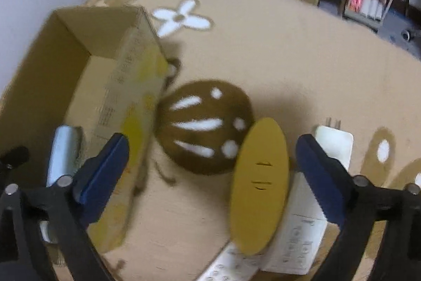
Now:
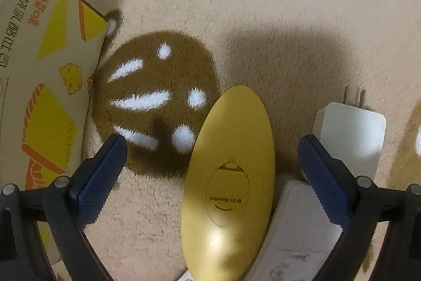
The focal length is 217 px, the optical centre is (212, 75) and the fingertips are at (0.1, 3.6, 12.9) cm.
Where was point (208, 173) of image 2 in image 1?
[249, 167]
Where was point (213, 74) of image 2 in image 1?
[250, 109]
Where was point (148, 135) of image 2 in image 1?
[205, 147]
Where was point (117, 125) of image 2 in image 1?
[178, 140]
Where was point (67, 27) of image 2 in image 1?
[152, 66]
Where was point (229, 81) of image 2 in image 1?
[260, 114]
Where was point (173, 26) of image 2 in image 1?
[222, 77]
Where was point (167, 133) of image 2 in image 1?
[219, 145]
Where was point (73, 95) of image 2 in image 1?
[146, 116]
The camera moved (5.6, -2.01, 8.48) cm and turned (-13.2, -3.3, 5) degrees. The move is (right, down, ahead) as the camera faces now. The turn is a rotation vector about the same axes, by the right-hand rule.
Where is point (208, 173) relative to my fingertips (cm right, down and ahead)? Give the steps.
Match in image 1: (249, 167)
Lens distortion: small
Without the rotation = (249, 167) rotated by (13.2, 3.3, -5) degrees = (265, 109)
Disparity in y = 109 - 173 = -64 px
Pixels from centre = 109 - 75 = 34 px
Depth = (focal length * move down - pixels from centre * move ahead) / disparity = (217 * (-2.01) - 34 * 8.48) / (-64) = (-436.17 - 288.32) / (-64) = -724.49 / (-64) = 11.3 cm
Right of the camera ≈ -0.2 cm
Down from the camera ≈ 5.5 cm
Offset = (right, down, depth) - fingertips = (-0.2, 5.5, 11.3) - (0.1, 3.6, 12.9) = (-0.3, 1.9, -1.6) cm
Is that point where the fingertips would close? maybe
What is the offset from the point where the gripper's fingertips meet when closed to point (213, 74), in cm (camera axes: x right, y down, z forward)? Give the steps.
Match in image 1: (250, 109)
Lens distortion: small
Without the rotation = (250, 109) rotated by (13.2, 3.3, -5) degrees = (263, 55)
Disparity in x = 263 - 213 = 50 px
Pixels from centre = 263 - 212 = 51 px
Depth = (focal length * move right - pixels from centre * move ahead) / disparity = (217 * 5.6 - 51 * 8.48) / 50 = (1215.2 - 432.48) / 50 = 782.72 / 50 = 15.7 cm
Right of the camera = (x - centre x) * depth / focal length = (213 - 212) * 15.7 / 217 = 0.1 cm
Down from the camera = (y - centre y) * depth / focal length = (74 - 75) * 15.7 / 217 = -0.1 cm
Offset = (right, down, depth) - fingertips = (0.1, -0.1, 15.7) - (0.1, 3.6, 12.9) = (0.0, -3.7, 2.8) cm
Is that point where the fingertips would close? no
